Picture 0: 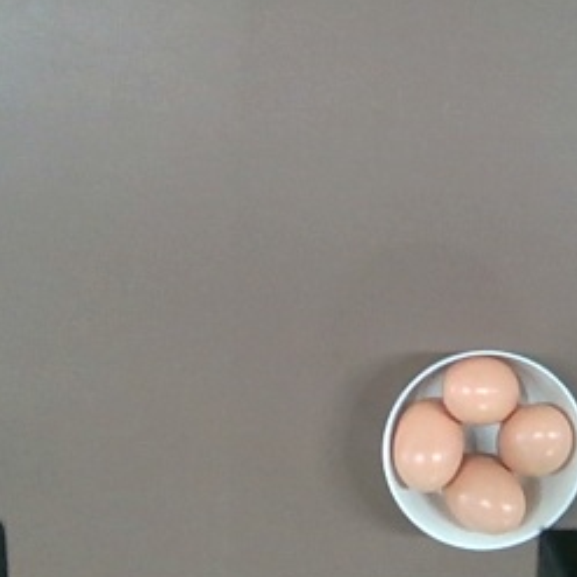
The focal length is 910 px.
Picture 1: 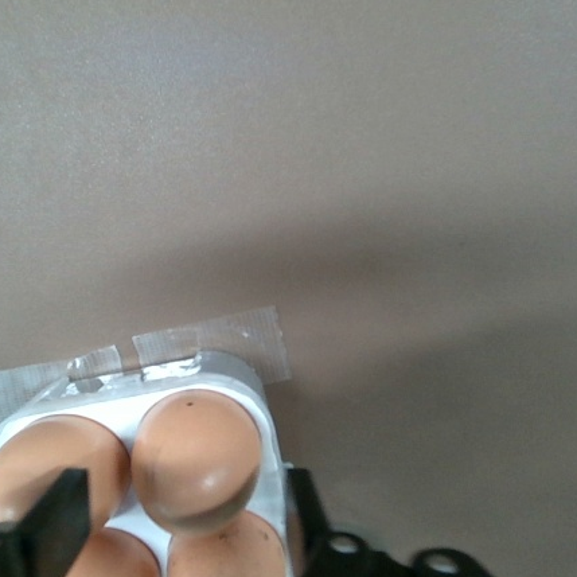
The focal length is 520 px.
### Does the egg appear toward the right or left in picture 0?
Right.

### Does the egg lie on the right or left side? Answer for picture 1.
Left.

